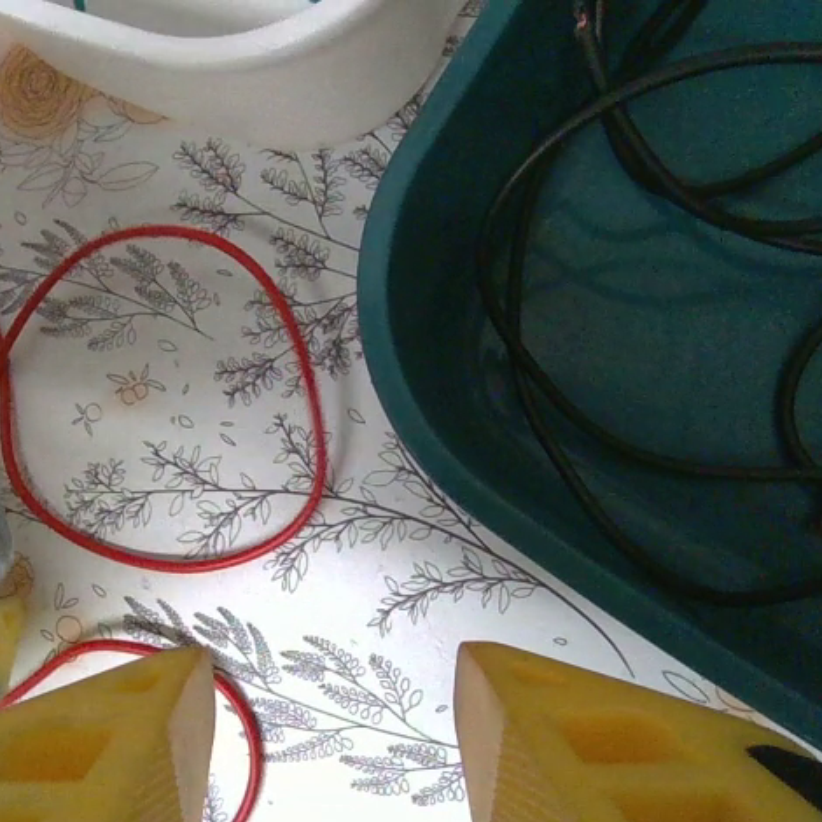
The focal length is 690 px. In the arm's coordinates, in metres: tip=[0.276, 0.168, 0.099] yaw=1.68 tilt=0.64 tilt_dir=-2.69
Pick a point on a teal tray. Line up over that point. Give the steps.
Teal tray: pixel (661, 319)
Where the gripper would land: (416, 608)
Gap right in the picture ≈ 0.063 m
Gap up in the picture ≈ 0.070 m
Picture right, in the arm's axes = (cos(yaw), sin(yaw)) = (cos(1.68), sin(1.68)) = (-0.109, 0.994)
Picture up, in the arm's axes = (-sin(yaw), cos(yaw)) = (-0.994, -0.109)
Move = gap right * picture right + gap up * picture up = 0.063 * (-0.109, 0.994) + 0.070 * (-0.994, -0.109) = (-0.076, 0.055) m
New position = tip + move = (0.276, 0.168) + (-0.076, 0.055) = (0.200, 0.223) m
Length of the move = sqrt((-0.076)^2 + 0.055^2) = 0.094 m
Lined up already (within 0.02 m)? 0.094 >= 0.02, so no
